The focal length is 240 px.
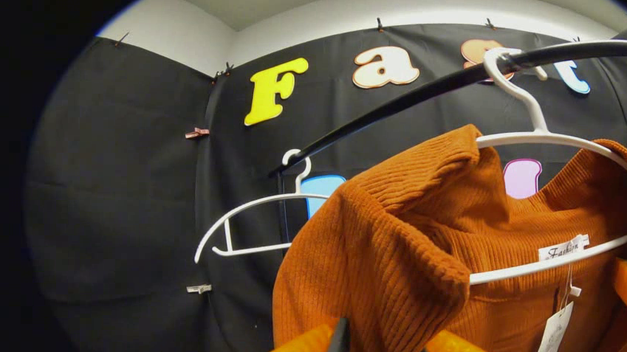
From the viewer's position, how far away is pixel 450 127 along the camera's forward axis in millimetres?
622

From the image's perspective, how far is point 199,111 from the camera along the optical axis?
1.090 meters

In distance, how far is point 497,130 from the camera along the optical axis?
544 mm

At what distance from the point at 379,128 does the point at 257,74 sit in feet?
2.283

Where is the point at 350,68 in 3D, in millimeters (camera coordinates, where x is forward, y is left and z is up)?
(811, -110, 470)

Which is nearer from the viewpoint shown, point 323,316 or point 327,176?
point 323,316

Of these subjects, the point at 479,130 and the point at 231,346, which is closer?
the point at 479,130

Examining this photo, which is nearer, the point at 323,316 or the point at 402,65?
the point at 323,316

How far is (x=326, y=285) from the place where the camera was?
0.430 ft

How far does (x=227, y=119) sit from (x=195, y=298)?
0.903 metres

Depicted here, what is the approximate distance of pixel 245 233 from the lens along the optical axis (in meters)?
0.872

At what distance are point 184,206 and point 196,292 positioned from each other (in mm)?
419

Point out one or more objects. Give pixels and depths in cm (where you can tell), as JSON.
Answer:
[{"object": "white hanger", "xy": [543, 137]}, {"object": "black rail", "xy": [419, 91], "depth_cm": 18.8}]

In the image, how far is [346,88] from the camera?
2.627 feet

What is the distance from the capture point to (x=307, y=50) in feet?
3.050

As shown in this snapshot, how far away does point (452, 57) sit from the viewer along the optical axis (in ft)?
2.150

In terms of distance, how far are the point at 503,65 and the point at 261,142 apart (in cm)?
86.8

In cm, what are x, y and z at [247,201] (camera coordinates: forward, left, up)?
(88.9, 25.8, -10.1)
